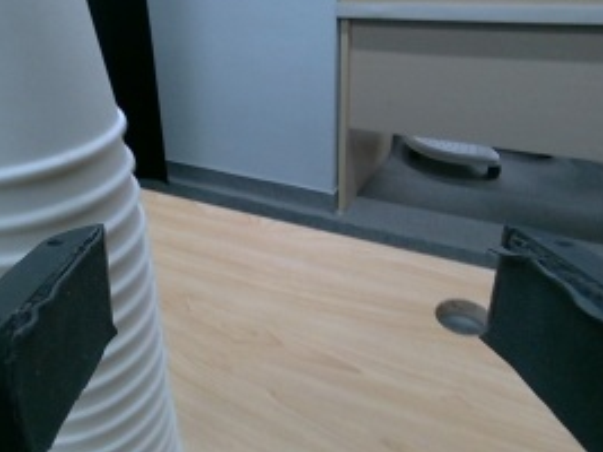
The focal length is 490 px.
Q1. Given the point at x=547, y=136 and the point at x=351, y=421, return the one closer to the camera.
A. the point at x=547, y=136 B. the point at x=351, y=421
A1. B

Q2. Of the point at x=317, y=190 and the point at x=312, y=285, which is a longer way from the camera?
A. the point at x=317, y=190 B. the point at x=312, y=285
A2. A

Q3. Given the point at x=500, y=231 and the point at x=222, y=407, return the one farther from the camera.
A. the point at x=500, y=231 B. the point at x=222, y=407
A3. A

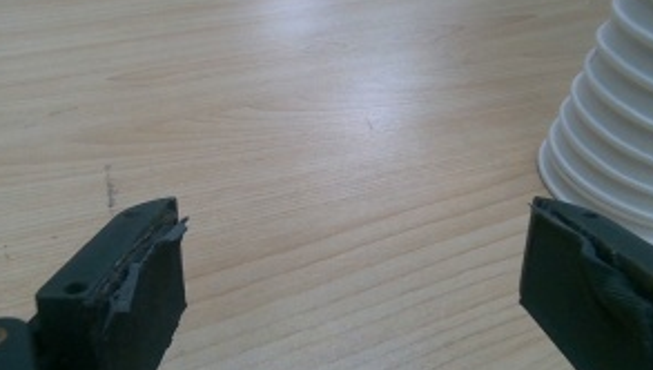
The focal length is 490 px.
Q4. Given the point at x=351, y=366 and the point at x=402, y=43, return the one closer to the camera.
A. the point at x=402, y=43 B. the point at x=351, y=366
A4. B

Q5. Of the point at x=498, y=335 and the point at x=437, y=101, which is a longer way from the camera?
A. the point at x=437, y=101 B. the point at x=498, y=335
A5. A

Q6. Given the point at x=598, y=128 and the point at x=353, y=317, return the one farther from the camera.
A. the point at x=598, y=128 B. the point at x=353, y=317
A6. A

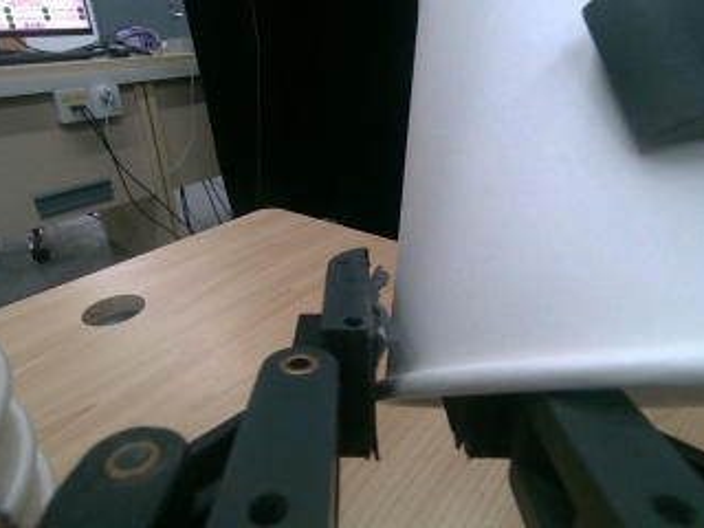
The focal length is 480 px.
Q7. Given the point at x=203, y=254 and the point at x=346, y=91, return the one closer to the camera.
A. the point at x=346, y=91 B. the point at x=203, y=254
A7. B

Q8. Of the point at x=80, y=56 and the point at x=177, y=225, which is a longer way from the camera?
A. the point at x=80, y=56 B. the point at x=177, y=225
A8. B

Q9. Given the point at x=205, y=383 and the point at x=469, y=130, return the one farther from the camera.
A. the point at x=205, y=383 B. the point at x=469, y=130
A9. A

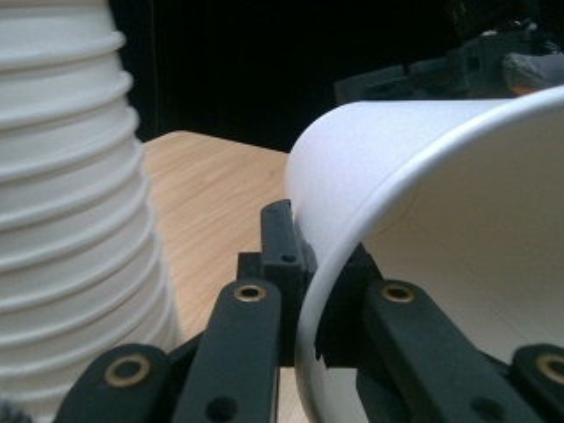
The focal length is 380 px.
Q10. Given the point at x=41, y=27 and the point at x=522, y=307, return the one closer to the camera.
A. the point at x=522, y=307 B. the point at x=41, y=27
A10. B

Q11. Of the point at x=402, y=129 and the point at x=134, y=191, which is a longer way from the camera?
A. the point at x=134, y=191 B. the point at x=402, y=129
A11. A

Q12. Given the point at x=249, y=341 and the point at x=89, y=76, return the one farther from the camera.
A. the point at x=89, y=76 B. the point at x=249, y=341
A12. A

